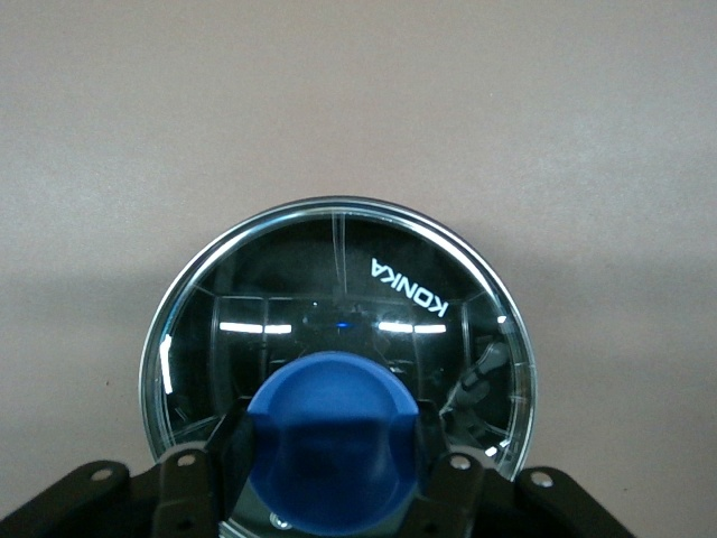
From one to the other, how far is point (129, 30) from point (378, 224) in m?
0.208

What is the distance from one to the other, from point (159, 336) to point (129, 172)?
0.443 feet

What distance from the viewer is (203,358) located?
18.7cm

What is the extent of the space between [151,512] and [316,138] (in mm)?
212

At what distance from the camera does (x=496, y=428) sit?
0.605 feet

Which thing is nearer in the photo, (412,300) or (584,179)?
(412,300)

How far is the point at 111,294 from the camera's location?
0.271m

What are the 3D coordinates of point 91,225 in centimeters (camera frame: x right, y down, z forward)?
(-16.8, -3.0, 26.8)

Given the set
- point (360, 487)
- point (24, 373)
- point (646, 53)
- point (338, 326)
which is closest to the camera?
point (360, 487)

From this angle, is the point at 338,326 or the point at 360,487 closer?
the point at 360,487

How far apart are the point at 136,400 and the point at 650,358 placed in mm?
327

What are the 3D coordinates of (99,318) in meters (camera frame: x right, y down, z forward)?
(-0.166, 0.028, 0.272)

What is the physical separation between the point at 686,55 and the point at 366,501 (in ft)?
0.986

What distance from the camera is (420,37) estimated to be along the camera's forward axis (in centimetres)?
25.6

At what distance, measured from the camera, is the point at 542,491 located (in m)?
0.101

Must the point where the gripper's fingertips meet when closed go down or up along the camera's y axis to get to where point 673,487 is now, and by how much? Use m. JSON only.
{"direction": "down", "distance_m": 0.075}

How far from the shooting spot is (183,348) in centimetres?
18.5

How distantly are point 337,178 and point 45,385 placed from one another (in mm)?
229

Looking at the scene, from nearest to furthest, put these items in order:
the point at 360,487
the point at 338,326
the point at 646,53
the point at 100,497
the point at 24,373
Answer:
1. the point at 100,497
2. the point at 360,487
3. the point at 338,326
4. the point at 646,53
5. the point at 24,373

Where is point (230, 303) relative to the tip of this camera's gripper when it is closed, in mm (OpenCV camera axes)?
(-46, -50, 20)

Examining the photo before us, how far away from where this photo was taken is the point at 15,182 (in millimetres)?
266

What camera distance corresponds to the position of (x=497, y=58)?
25.6 cm

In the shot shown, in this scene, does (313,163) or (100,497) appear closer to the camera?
(100,497)

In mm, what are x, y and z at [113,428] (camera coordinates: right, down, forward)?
(-161, 100, 278)

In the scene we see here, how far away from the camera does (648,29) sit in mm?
254

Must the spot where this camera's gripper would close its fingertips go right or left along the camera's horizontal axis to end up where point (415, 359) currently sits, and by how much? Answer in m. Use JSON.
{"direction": "right", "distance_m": 0.033}

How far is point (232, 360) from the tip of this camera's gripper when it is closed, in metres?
0.057
